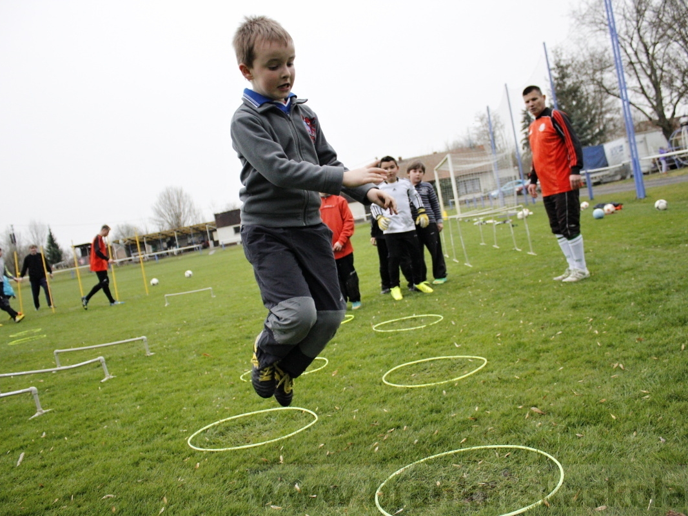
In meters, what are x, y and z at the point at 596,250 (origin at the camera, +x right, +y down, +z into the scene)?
(4.60, -0.14, 9.95)

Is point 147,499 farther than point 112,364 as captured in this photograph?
No

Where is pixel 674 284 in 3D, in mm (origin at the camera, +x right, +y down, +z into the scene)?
(3677, 297, 6042)

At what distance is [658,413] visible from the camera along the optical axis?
10.0ft

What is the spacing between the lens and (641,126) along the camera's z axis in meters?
50.9

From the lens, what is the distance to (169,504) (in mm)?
3070

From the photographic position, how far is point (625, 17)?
103 feet

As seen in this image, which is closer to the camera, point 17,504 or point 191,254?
point 17,504

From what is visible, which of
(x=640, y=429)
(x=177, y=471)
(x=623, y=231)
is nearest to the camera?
(x=640, y=429)

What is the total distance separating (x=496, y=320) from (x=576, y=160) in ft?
8.79

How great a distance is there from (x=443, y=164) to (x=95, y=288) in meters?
11.1

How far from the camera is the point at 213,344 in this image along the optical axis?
7841 millimetres

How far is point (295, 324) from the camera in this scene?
3.10 metres

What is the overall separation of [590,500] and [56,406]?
5.09m

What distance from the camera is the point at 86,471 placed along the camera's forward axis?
3716mm

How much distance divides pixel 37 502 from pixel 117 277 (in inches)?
1498

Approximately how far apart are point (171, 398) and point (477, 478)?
3405mm

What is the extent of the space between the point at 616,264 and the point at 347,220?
4056mm

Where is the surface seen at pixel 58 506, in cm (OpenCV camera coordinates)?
(-166, 145, 324)

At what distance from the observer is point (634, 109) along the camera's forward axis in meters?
36.4

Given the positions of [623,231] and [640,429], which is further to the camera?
[623,231]

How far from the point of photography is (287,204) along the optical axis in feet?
10.6

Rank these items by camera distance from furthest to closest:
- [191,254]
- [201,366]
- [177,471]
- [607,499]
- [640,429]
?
[191,254], [201,366], [177,471], [640,429], [607,499]
